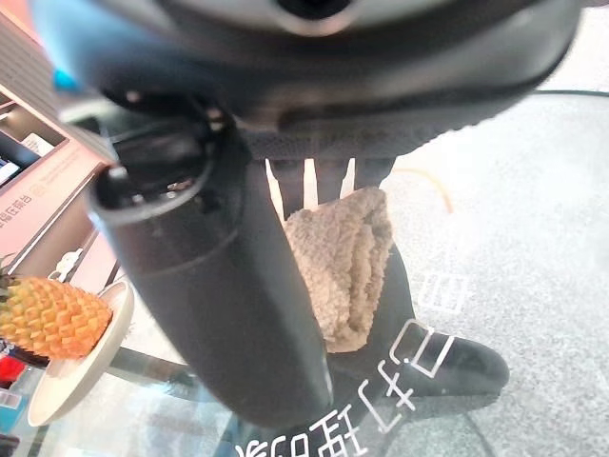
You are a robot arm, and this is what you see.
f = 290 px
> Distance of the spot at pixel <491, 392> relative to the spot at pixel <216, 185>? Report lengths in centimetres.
13.0
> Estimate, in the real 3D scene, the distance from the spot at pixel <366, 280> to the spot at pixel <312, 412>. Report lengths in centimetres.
6.5
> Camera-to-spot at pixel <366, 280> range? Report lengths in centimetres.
13.6
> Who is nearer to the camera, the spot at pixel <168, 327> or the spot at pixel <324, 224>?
spot at pixel <168, 327>
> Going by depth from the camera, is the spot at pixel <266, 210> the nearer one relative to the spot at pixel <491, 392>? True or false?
True.
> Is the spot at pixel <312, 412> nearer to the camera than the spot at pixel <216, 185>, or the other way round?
spot at pixel <216, 185>
